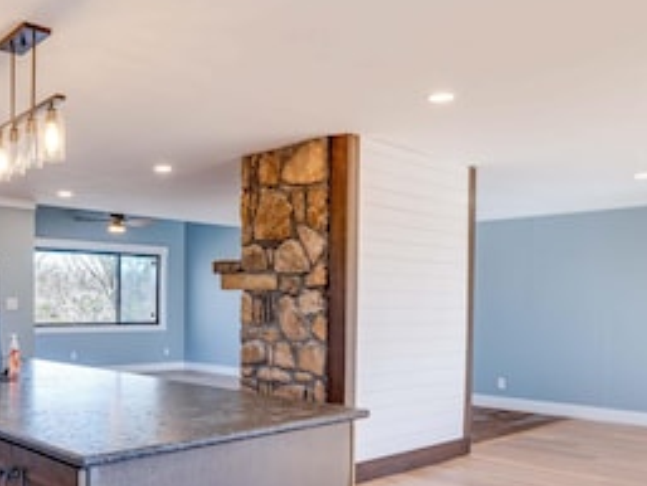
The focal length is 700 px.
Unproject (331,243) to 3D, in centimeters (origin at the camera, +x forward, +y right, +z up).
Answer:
(469, 2, -2)

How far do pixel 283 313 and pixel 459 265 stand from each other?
5.66 ft

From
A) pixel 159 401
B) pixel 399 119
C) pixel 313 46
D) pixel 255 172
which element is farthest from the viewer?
pixel 255 172

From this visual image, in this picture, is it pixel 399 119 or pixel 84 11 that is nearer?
pixel 84 11

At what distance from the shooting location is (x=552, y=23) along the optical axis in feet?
9.57

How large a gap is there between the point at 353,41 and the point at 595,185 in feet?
14.5

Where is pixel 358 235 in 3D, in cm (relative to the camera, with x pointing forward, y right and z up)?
(474, 20, 3)

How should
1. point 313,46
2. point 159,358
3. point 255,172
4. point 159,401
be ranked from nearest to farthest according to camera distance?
point 159,401, point 313,46, point 255,172, point 159,358

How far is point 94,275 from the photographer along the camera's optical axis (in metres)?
9.78

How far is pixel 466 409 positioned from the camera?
591cm

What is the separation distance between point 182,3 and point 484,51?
1363mm

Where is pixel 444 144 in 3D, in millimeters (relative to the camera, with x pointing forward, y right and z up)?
(5073, 782, 651)

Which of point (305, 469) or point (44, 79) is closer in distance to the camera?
point (305, 469)

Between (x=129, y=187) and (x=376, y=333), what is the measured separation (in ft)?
9.81

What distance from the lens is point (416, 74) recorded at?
3503 mm

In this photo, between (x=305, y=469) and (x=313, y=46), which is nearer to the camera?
(x=305, y=469)

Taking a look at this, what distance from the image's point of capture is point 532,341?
8.35 metres

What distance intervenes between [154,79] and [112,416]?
183 centimetres

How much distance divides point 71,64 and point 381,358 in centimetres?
293

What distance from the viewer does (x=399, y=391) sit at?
5.18 m

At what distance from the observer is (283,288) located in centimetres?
490

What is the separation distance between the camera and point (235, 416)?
2.16m

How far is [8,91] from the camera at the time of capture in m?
3.42
